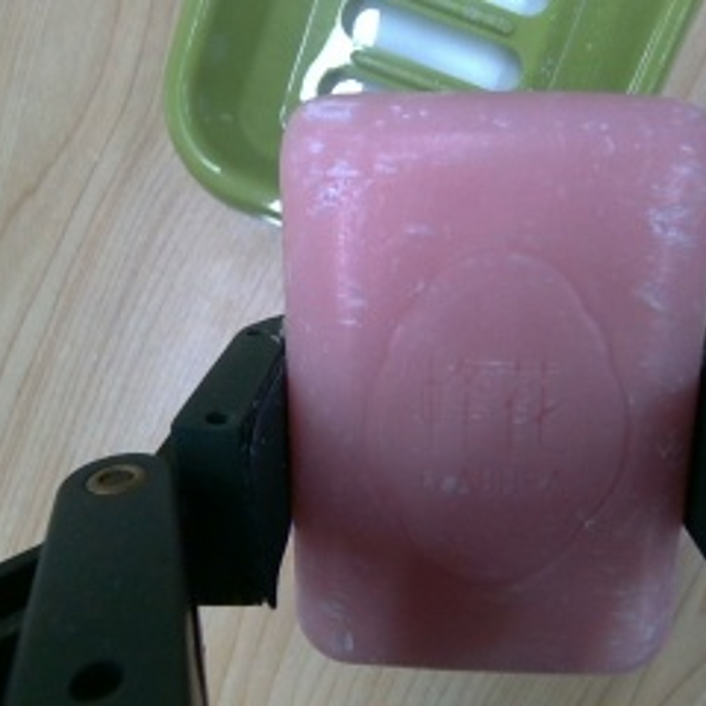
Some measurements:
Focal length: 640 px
I'm trying to figure out if the dish at 436,69 or the pink soap bar at 498,366 is closer to the camera. Which?
=> pink soap bar
What is the Euclidean distance between the pink soap bar at 498,366 and the dish at 436,69, in millimetres? Number only.
=> 102
How far should the jaws open to grab the pink soap bar at 498,366, in millimetres? Number only.
=> 50
how long the pink soap bar at 498,366 in real life
(Unit: millimetres) Number only.
=> 71
